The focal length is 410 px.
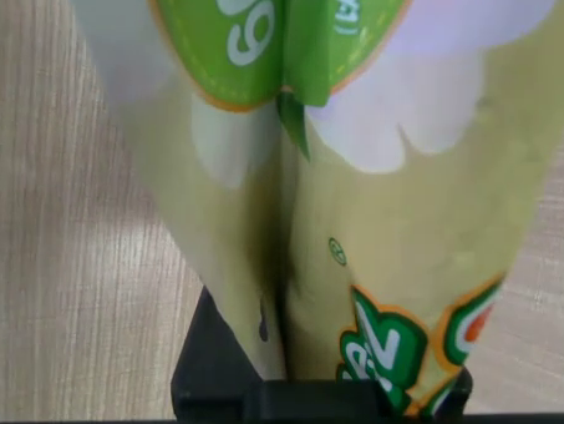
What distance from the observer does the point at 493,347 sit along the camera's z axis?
395 millimetres

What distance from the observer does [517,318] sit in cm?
38.0

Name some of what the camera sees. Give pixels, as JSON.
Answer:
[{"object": "counter", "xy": [20, 235]}, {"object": "pouch", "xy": [356, 172]}]

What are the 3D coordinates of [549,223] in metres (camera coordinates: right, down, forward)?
(0.229, 0.010, 0.365)

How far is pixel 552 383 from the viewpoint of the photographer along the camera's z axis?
1.176 feet

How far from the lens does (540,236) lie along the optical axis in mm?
369

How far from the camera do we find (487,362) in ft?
1.303

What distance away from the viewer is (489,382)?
39.5cm

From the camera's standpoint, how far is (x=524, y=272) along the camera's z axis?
37.8 cm

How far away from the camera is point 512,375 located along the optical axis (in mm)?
382
